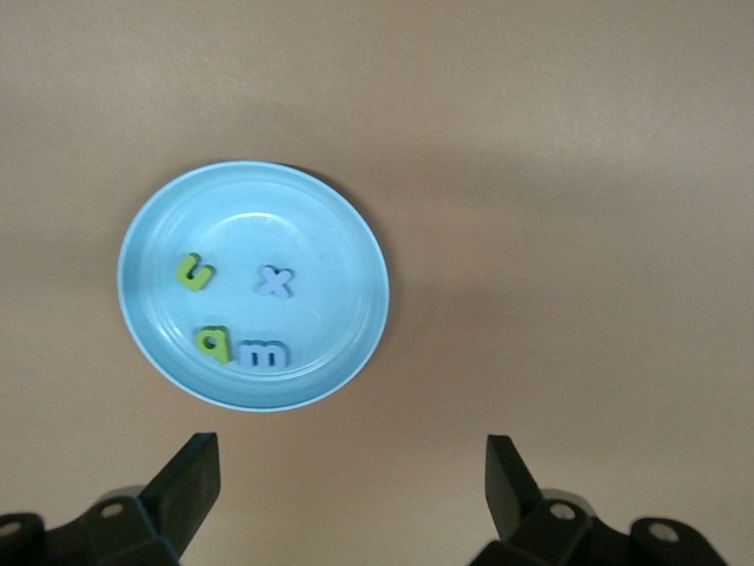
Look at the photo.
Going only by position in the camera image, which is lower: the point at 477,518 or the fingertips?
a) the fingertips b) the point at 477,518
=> b)
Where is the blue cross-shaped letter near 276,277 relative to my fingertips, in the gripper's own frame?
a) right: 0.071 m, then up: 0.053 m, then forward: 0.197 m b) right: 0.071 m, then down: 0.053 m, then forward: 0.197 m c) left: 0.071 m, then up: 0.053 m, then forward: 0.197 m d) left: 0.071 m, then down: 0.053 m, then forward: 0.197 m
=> c)
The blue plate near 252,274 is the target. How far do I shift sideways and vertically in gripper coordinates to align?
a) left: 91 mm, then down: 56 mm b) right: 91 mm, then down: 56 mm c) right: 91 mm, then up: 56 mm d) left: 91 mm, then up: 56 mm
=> d)
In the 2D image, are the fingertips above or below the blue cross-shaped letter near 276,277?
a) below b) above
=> a)
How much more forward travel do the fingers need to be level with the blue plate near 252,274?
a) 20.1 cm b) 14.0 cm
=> a)
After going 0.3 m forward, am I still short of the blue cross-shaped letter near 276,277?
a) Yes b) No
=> b)
